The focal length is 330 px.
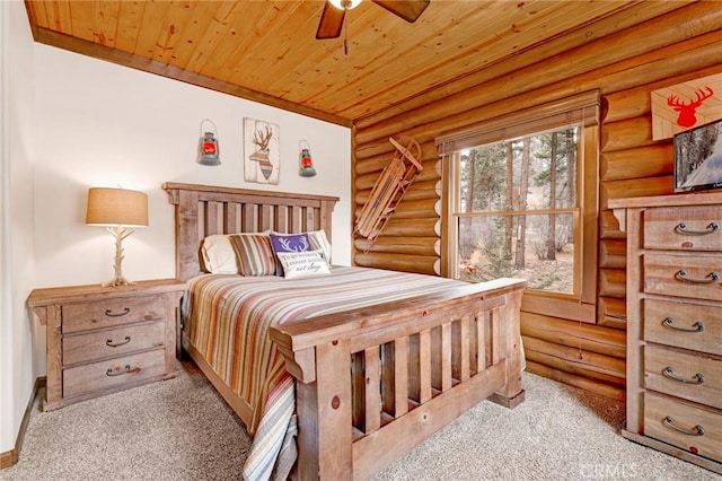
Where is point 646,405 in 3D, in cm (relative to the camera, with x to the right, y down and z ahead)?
(147, 85, 170)

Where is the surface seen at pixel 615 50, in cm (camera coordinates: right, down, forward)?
(168, -125, 218)

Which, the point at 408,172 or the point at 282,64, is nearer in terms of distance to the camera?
the point at 282,64

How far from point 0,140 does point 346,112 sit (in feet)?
10.5

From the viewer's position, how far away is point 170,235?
2980 millimetres

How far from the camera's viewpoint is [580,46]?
92.4 inches

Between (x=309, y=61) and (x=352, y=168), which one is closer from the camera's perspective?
(x=309, y=61)

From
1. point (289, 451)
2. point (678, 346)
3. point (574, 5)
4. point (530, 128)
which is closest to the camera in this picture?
point (289, 451)

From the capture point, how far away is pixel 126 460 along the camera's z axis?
1.60 m

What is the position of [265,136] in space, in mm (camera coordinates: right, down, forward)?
(-1030, -1127, 3568)

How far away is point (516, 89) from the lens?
106 inches

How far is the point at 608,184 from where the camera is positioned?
7.32 ft

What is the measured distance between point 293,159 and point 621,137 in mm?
2995

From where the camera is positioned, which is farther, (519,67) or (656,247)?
(519,67)

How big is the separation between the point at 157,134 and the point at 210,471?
2677 mm

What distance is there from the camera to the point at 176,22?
7.73ft

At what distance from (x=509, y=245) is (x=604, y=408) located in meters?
1.29

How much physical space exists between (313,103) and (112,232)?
7.90 ft

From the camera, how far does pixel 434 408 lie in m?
1.56

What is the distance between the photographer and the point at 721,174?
1567 millimetres

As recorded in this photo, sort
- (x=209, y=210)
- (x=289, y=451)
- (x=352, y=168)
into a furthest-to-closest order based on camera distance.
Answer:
(x=352, y=168) > (x=209, y=210) > (x=289, y=451)

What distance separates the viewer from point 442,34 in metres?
2.48

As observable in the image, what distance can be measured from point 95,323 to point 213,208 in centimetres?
133
